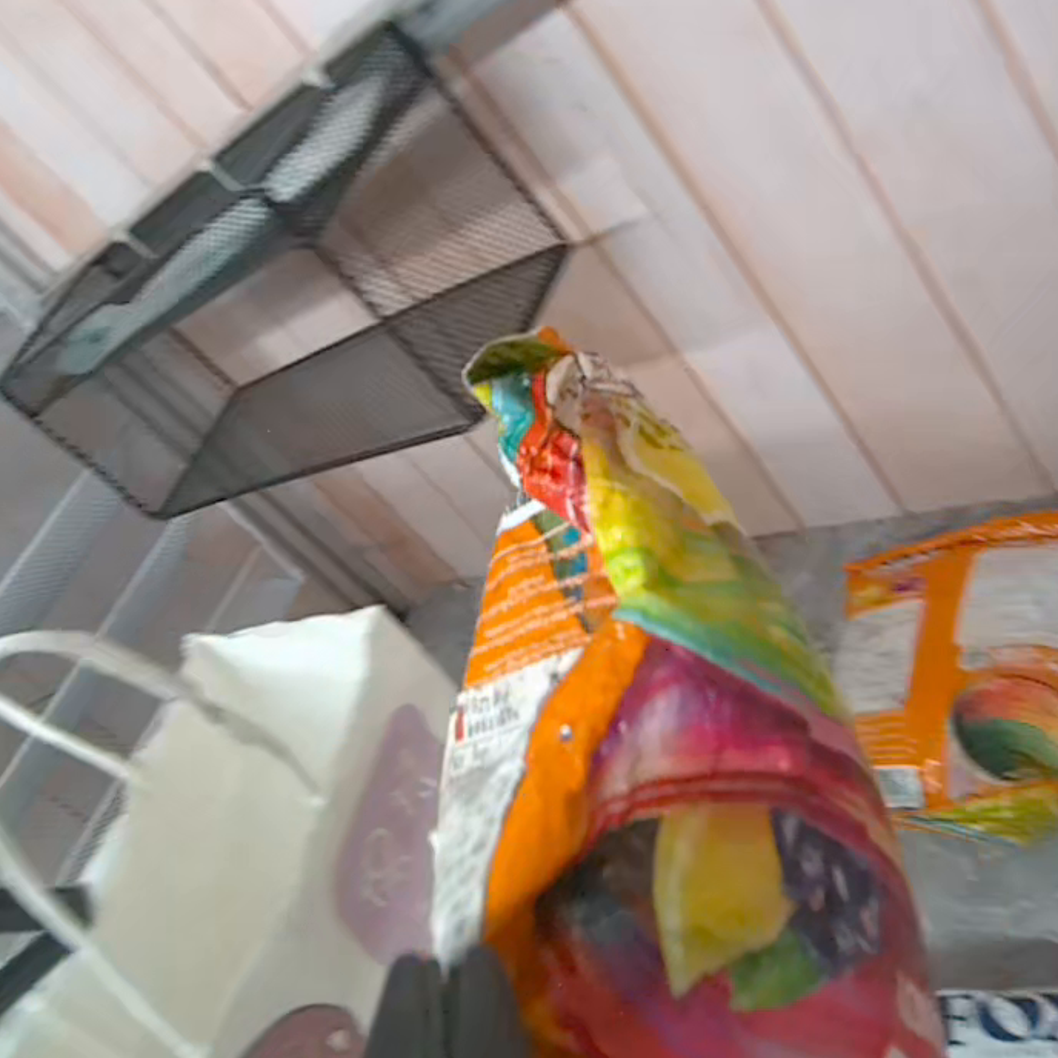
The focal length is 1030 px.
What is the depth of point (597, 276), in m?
0.58
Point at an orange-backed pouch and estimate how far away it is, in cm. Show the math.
Position in the image: (977, 632)
Endpoints: (952, 827), (996, 519)
Apparent size = sqrt((996 - 952)^2 + (827 - 519)^2) = 311 px
Physical size ≈ 14.3 cm
Distance from the camera = focal length * physical size / apparent size = 1030 * 14.3 / 311 = 47.4 cm
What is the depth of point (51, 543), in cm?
75.5
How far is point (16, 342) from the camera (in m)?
0.69
